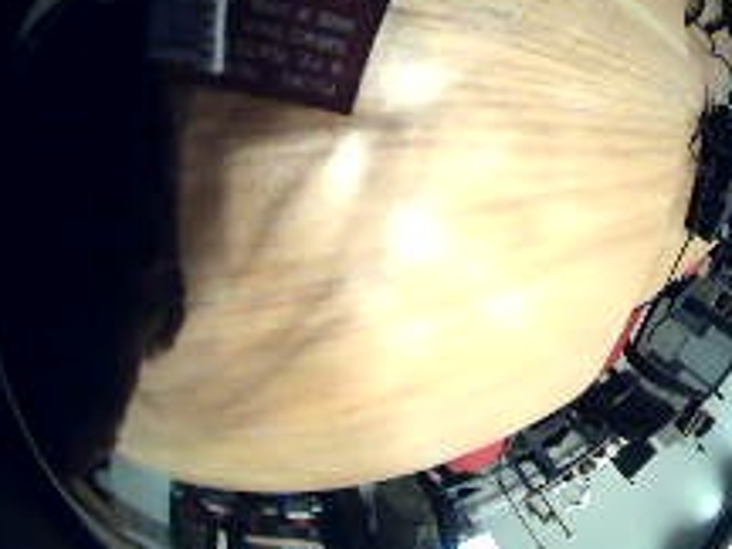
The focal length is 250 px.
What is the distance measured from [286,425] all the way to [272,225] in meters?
0.108

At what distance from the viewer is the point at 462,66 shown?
0.050 m

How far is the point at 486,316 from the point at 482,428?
0.131 m

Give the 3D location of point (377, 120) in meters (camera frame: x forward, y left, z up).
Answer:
(0.058, -0.001, 0.039)

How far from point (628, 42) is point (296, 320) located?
0.581 ft

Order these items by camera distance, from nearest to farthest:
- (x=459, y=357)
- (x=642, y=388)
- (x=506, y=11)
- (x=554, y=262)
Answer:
1. (x=506, y=11)
2. (x=554, y=262)
3. (x=459, y=357)
4. (x=642, y=388)

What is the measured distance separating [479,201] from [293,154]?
5.7 cm

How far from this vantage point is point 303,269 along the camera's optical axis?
7.9 cm

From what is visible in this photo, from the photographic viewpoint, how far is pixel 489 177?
6.9 cm

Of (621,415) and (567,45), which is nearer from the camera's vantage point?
(567,45)

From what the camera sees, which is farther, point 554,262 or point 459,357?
point 459,357

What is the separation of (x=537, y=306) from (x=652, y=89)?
13.1 cm

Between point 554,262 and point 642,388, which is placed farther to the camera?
point 642,388

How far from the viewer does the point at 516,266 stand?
0.295ft

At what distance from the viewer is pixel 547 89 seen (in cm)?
5.3

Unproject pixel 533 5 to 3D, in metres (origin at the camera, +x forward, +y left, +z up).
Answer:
(0.037, -0.046, 0.081)

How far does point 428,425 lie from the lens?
0.148 m

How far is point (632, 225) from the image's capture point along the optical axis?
0.091 m

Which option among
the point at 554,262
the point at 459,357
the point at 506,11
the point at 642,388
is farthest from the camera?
the point at 642,388

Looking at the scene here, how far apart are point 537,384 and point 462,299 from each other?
0.125 m

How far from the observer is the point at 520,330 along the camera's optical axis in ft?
0.371

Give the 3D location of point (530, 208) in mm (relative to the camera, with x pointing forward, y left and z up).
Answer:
(77, -59, 22)

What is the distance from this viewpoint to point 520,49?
0.151 ft
